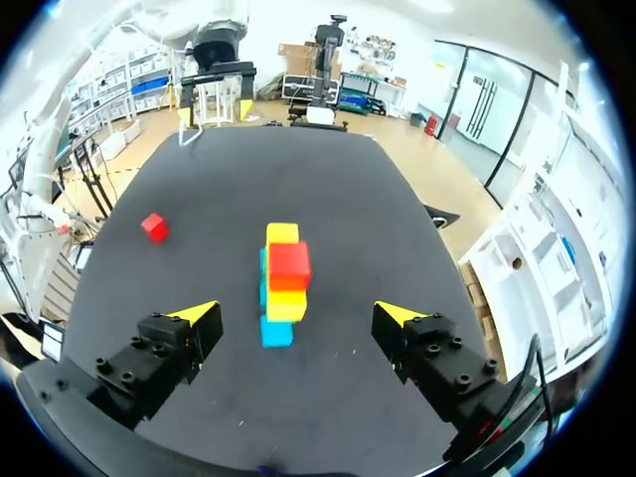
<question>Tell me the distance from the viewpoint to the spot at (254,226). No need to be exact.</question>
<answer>I'd estimate 13 inches.</answer>
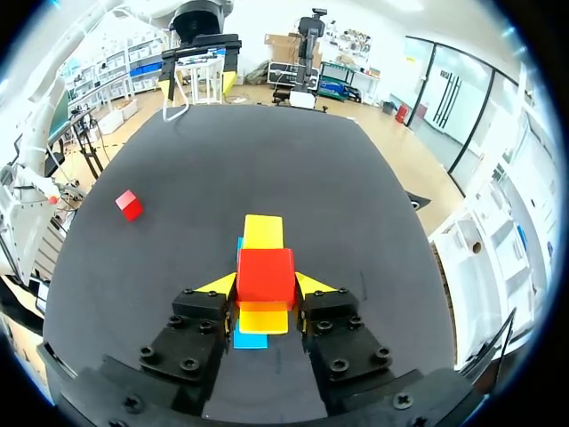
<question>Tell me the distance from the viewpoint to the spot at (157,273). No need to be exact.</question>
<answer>I'd estimate 7 inches.</answer>
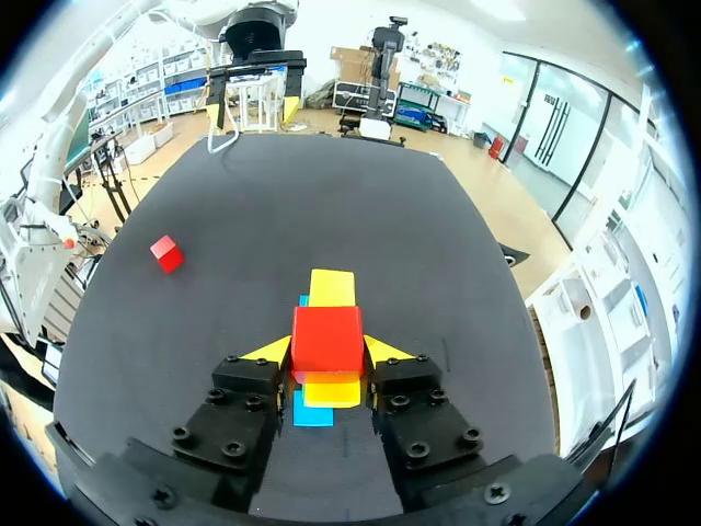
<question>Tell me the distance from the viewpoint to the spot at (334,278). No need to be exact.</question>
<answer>I'd estimate 6 inches.</answer>
